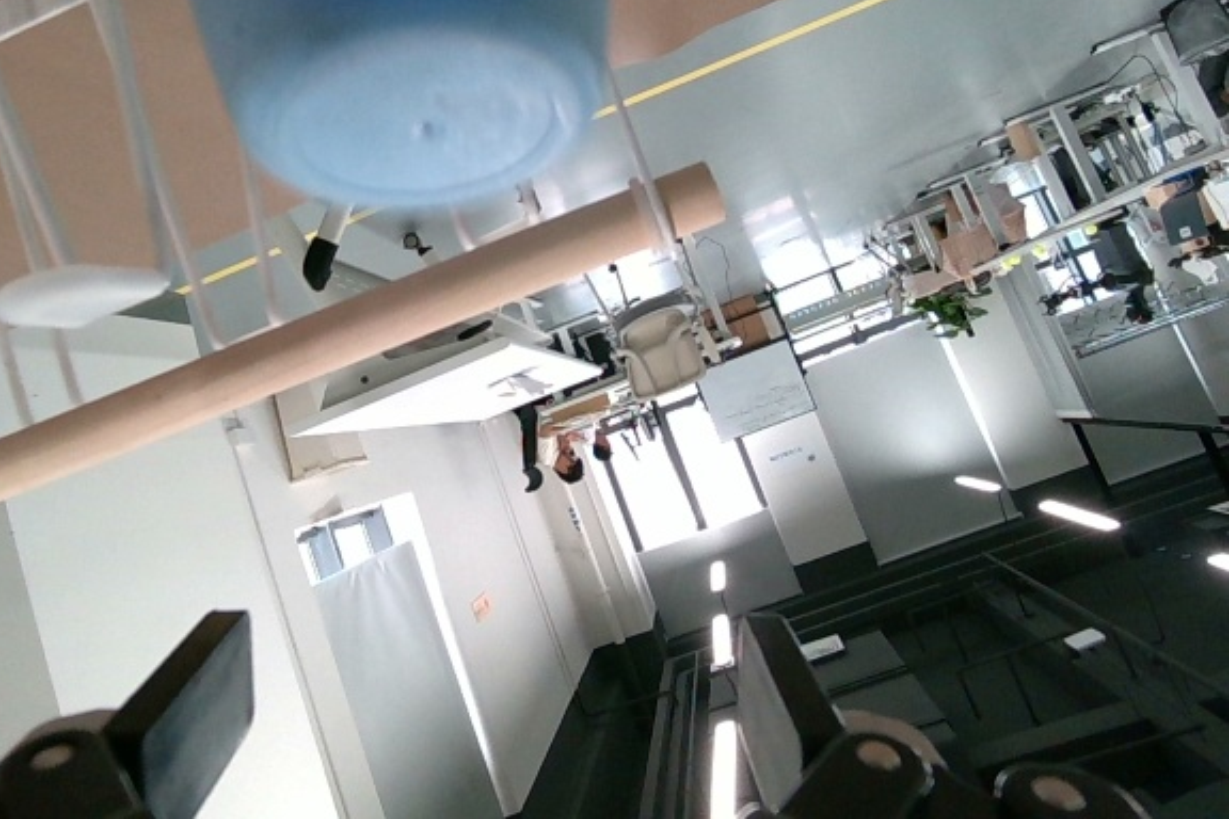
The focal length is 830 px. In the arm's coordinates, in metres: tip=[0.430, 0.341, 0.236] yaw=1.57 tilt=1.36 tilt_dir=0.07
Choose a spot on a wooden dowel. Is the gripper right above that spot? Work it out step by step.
Wooden dowel: pixel (293, 374)
Where the gripper would land: above the picture
Gap right in the picture: about -0.027 m
Gap up in the picture: about -0.013 m
Picture right, in the arm's axes = (cos(yaw), sin(yaw)) = (cos(1.57), sin(1.57)) = (0.001, 1.000)
Picture up, in the arm's axes = (-sin(yaw), cos(yaw)) = (-1.000, 0.001)
Move = gap right * picture right + gap up * picture up = -0.027 * (0.001, 1.000) + (-0.013) * (-1.000, 0.001) = (0.013, -0.027) m
Goal = tip + move = (0.430, 0.341) + (0.013, -0.027) = (0.443, 0.314) m
Length of the move = sqrt(0.013^2 + (-0.027)^2) = 0.030 m
Lined up (within 0.02 m)? 0.030 >= 0.02, so no
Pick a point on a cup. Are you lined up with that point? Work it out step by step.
Cup: pixel (400, 9)
Where the gripper would land: above the picture
Gap right in the picture: about 0.024 m
Gap up in the picture: about 0.052 m (as if seen from straight overhead; perspective puts the point's pixel below the landing spot)
Picture right, in the arm's axes = (cos(yaw), sin(yaw)) = (cos(1.57), sin(1.57)) = (0.001, 1.000)
Picture up, in the arm's axes = (-sin(yaw), cos(yaw)) = (-1.000, 0.001)
Move = gap right * picture right + gap up * picture up = 0.024 * (0.001, 1.000) + 0.052 * (-1.000, 0.001) = (-0.052, 0.024) m
Goal = tip + move = (0.430, 0.341) + (-0.052, 0.024) = (0.378, 0.365) m
Length of the move = sqrt((-0.052)^2 + 0.024^2) = 0.057 m
Lined up (within 0.02 m)? 0.057 >= 0.02, so no
